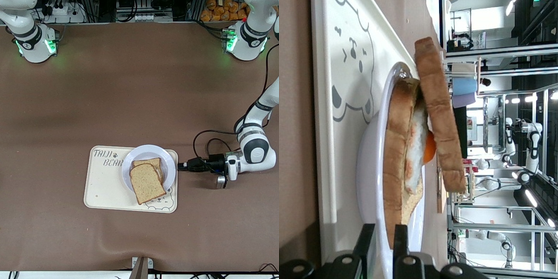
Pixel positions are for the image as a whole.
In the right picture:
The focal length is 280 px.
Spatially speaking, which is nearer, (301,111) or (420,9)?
(301,111)

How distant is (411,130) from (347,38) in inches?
3.51

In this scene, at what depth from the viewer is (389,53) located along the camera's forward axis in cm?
34.8

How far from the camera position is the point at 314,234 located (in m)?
0.163

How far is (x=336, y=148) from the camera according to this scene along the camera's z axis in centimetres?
19.2

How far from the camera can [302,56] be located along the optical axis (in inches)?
6.16

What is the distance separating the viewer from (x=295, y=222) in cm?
14.4

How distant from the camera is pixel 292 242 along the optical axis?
141mm

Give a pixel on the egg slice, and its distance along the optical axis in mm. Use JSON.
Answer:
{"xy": [416, 143], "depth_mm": 224}

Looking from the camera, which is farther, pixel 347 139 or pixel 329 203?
pixel 347 139

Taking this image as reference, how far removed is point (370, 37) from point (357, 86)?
6.9 centimetres

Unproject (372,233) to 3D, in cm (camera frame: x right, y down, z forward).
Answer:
(-2.5, 5.1, 14.7)

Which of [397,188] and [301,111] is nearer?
[301,111]

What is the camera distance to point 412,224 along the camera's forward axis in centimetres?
29.9

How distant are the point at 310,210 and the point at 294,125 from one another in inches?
2.04

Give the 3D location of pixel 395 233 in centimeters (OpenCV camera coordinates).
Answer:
(-1.3, 5.1, 14.7)

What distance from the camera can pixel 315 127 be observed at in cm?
16.7

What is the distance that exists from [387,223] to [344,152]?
62 millimetres
